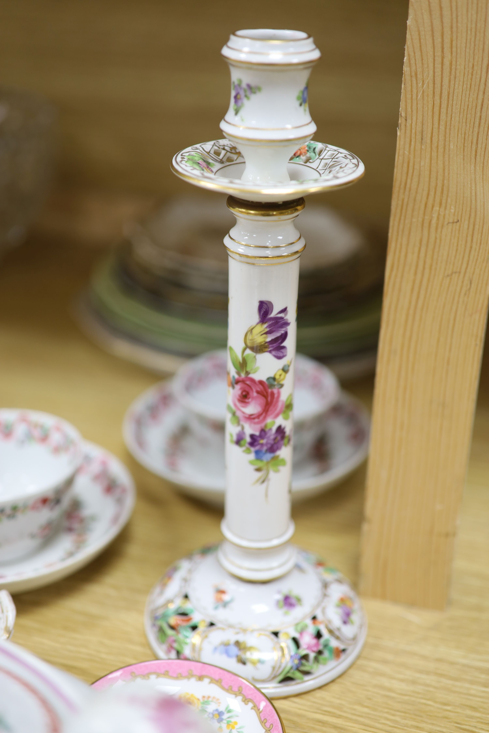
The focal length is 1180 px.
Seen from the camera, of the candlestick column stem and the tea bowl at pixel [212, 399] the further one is the tea bowl.
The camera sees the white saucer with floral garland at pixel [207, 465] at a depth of sixty centimetres.
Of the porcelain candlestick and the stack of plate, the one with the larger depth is the stack of plate.
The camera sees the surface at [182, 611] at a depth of forty-nine centimetres.
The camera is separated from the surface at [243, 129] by forty-three centimetres.
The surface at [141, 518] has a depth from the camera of fifty-eight centimetres.
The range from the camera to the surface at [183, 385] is sixty-one centimetres.
